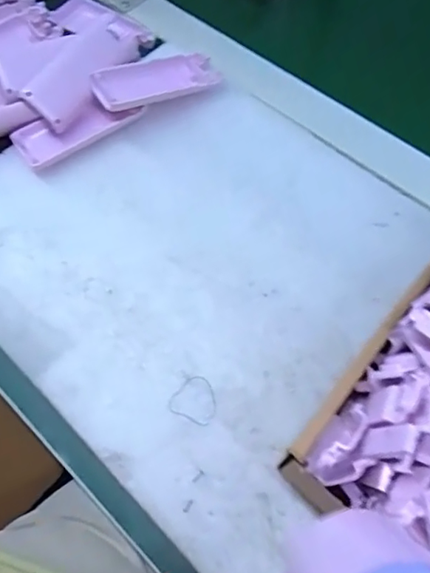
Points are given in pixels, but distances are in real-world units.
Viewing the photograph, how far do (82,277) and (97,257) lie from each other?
18 mm

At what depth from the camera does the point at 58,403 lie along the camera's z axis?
33.1cm

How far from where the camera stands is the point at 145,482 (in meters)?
0.311

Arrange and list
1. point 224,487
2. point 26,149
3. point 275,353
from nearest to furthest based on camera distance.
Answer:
1. point 224,487
2. point 275,353
3. point 26,149

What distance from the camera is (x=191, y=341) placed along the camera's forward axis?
13.65 inches

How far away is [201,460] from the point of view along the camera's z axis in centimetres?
31.5

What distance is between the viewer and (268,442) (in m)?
0.320

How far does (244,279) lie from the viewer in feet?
1.198

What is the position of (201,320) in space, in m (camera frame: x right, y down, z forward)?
(-0.009, 0.022, 0.355)

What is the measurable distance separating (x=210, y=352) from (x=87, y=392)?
8.0cm

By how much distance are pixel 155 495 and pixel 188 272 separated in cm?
14.3

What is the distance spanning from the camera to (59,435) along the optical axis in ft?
1.087

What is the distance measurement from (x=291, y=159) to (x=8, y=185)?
0.217 metres

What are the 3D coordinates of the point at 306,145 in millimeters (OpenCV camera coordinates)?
(73, -112, 415)

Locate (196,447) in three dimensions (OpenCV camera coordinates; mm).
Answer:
(-10, 94, 318)

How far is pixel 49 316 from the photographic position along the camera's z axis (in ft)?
1.170

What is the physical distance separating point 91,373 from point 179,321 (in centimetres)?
6.4

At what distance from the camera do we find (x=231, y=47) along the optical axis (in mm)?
458

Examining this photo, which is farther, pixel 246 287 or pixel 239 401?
pixel 246 287

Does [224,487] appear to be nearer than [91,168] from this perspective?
Yes

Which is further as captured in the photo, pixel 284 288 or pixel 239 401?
pixel 284 288

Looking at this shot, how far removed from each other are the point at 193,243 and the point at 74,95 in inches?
6.20

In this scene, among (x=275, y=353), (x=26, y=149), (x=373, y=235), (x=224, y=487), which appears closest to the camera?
(x=224, y=487)
